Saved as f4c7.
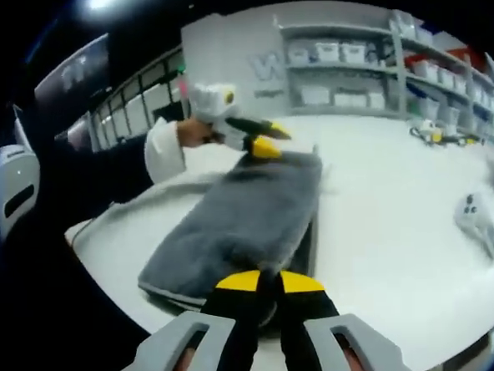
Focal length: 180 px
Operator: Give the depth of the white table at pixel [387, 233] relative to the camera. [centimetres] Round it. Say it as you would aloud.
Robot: seventeen centimetres
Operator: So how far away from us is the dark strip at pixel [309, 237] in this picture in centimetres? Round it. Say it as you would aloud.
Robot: twenty centimetres
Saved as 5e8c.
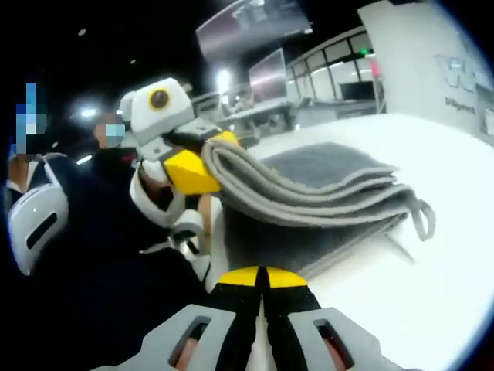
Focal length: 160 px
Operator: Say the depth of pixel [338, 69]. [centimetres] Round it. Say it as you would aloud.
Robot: two hundred eighty-five centimetres
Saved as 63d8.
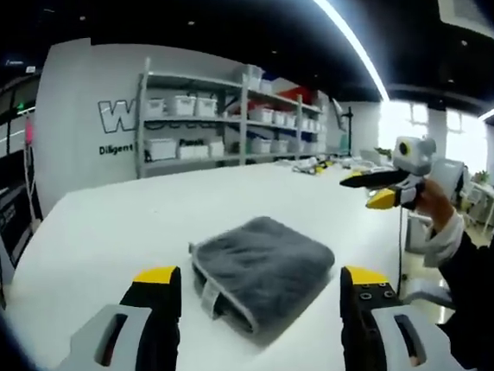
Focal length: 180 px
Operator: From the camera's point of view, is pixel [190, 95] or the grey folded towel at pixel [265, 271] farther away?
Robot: pixel [190, 95]
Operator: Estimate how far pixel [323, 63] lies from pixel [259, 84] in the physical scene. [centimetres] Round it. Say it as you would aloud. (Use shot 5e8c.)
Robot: four hundred eleven centimetres
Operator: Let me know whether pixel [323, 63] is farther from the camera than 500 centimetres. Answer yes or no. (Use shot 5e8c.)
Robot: no
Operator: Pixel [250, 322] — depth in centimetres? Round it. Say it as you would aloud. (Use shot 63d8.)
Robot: sixteen centimetres
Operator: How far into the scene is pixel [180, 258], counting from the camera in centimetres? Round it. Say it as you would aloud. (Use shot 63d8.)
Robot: thirty-two centimetres
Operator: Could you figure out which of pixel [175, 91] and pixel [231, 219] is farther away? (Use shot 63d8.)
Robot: pixel [175, 91]
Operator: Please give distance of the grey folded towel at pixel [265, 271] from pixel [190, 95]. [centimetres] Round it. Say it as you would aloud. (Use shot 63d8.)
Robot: three hundred twenty-four centimetres
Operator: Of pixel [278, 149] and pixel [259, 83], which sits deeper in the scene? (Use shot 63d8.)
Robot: pixel [278, 149]
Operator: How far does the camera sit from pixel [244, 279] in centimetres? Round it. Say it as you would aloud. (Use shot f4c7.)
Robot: nine centimetres
